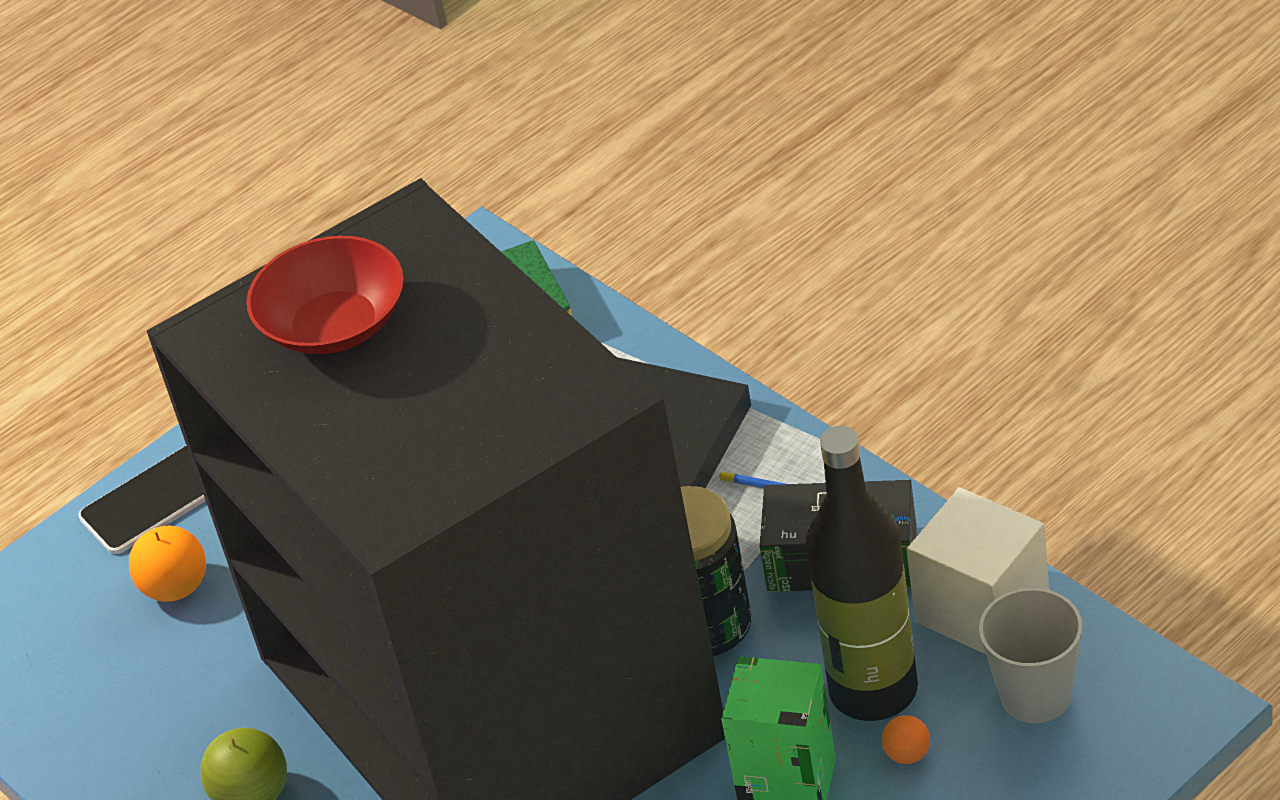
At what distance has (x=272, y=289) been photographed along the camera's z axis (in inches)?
96.77

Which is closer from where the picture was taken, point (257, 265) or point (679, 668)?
point (679, 668)

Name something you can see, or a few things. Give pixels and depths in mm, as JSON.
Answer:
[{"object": "bowl", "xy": [325, 294], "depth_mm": 2473}, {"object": "bottle", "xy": [859, 590], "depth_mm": 2501}]

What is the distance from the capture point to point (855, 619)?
2.527 metres

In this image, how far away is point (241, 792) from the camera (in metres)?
2.598

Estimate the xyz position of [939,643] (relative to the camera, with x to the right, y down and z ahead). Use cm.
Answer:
(25.5, 20.7, 266.7)

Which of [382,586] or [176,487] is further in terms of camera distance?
[176,487]

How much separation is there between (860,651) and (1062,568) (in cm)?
100.3

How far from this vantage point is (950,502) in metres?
2.648

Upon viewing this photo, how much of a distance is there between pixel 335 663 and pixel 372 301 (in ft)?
1.020

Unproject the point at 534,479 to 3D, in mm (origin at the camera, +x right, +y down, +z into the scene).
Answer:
(-78, 59, 2306)

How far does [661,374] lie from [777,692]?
49.2 centimetres

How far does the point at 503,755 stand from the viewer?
8.076 ft

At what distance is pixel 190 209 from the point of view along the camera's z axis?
4170 mm

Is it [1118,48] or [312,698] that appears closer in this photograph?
[312,698]

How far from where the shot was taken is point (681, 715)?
2571 mm

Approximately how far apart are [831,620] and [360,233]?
0.494 metres

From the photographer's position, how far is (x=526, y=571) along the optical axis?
235.7 centimetres
